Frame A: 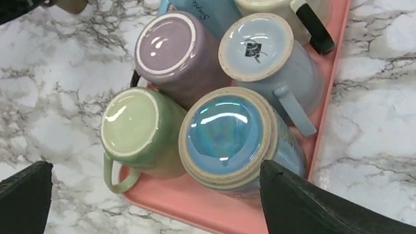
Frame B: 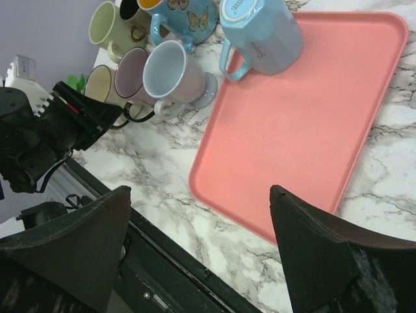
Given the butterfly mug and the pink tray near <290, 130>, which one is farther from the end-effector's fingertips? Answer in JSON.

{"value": "butterfly mug"}

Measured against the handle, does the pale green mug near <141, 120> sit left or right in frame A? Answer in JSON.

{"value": "left"}

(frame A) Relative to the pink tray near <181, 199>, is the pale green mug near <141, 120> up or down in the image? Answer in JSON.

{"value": "up"}

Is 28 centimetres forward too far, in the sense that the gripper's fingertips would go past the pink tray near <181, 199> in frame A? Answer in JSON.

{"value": true}

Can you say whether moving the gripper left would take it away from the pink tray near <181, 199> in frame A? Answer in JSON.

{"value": true}

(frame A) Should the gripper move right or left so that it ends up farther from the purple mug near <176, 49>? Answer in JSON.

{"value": "left"}

